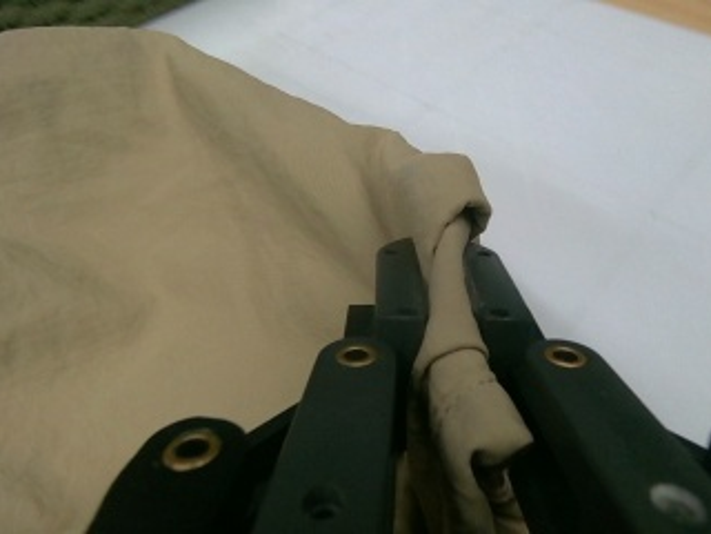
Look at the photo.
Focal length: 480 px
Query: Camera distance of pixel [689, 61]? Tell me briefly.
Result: 25.6 centimeters from the camera.
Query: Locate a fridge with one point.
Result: I can't answer that: there isn't a fridge in the photo.
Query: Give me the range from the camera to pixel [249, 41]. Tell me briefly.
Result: Close to 30.8 centimeters.
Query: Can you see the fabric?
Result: Yes
